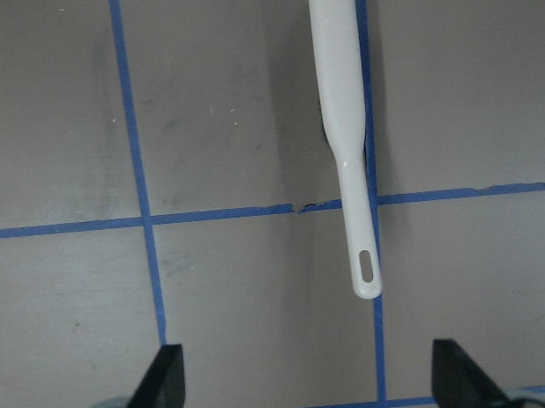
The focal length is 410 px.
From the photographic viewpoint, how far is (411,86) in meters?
0.405

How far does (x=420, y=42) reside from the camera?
398 mm

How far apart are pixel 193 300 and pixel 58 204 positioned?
6.82 inches

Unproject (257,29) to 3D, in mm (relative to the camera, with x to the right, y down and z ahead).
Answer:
(-14, -169, 396)

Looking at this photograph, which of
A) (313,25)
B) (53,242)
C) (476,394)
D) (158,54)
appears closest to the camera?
(476,394)

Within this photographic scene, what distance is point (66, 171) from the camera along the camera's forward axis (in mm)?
418

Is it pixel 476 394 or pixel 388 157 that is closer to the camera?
pixel 476 394

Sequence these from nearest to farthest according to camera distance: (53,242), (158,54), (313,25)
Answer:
(313,25), (158,54), (53,242)

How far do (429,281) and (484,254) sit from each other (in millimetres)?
65

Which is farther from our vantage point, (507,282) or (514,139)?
(507,282)

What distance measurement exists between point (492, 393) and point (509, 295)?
394mm

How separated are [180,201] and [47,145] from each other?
144mm

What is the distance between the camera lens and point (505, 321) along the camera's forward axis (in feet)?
1.481

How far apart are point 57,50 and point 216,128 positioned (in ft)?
0.560

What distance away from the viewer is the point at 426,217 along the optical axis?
430 mm

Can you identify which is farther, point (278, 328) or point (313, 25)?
point (278, 328)

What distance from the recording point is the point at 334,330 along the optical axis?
45.2 centimetres

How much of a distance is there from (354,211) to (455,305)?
0.191 m

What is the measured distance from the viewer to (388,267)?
1.442 feet

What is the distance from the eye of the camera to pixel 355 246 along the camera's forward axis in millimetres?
350

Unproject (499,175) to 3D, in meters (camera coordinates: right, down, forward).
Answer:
(0.237, -0.030, 0.423)

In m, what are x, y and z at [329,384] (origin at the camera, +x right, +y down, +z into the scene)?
(0.065, 0.206, 0.463)

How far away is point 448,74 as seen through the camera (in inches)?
15.90
